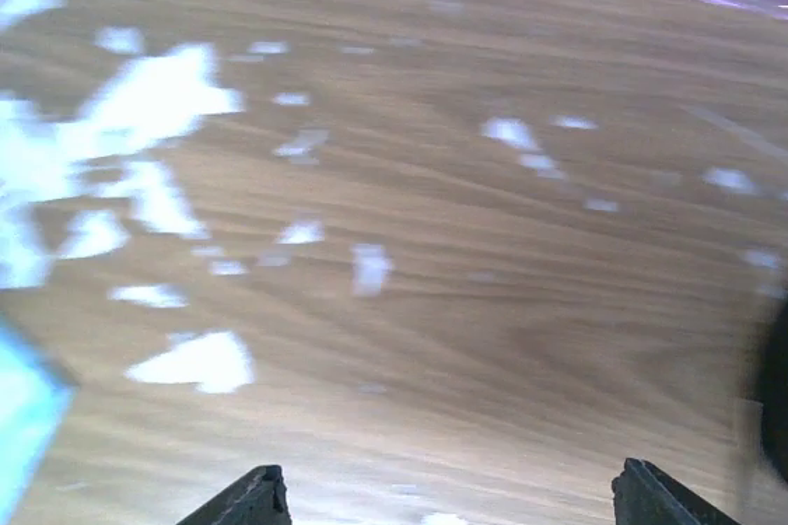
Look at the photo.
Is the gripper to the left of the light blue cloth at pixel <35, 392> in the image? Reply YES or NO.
NO

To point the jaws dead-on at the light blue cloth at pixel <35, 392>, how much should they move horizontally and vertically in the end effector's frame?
129 millimetres to the left, then 26 millimetres down

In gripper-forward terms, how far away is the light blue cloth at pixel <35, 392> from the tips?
68 millimetres

